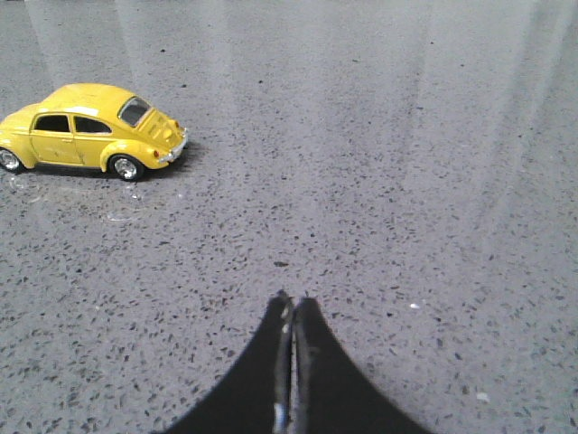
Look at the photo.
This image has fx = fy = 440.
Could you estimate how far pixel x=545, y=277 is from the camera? Roughly 183 millimeters from the viewpoint.
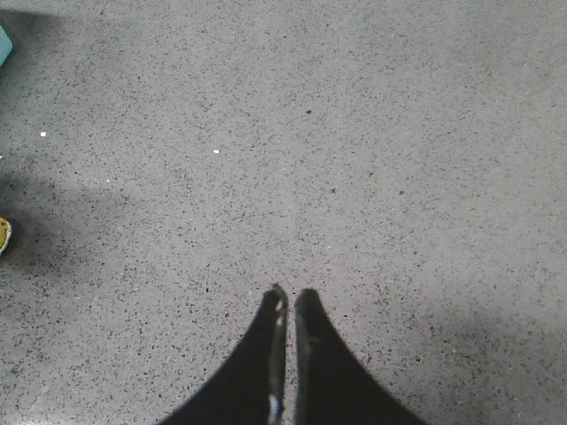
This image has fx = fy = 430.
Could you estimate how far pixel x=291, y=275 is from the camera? Roughly 359 millimeters from the viewpoint.
